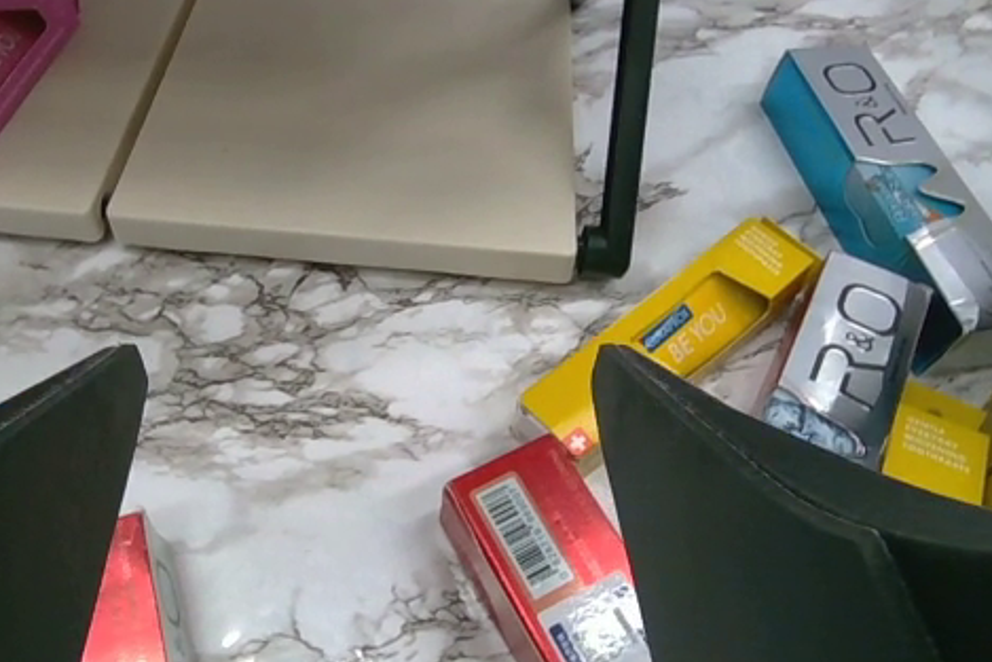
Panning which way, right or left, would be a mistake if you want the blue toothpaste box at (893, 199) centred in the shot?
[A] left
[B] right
[A]
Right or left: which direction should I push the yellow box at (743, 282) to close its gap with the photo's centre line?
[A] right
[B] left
[B]
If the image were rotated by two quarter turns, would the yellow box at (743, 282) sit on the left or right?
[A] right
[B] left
[B]
